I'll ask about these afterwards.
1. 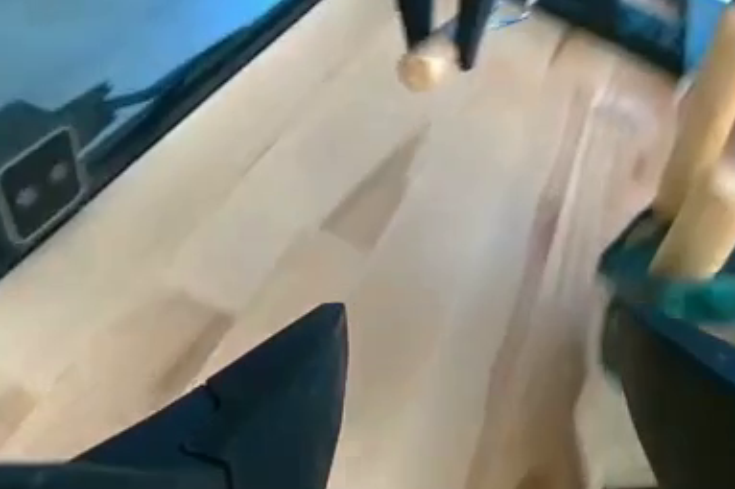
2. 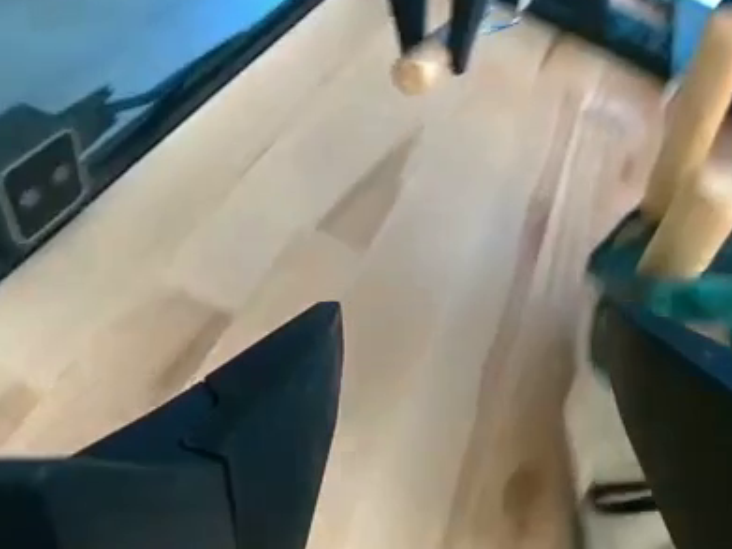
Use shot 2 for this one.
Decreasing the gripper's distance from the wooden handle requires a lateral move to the right.
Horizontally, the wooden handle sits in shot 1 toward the right.
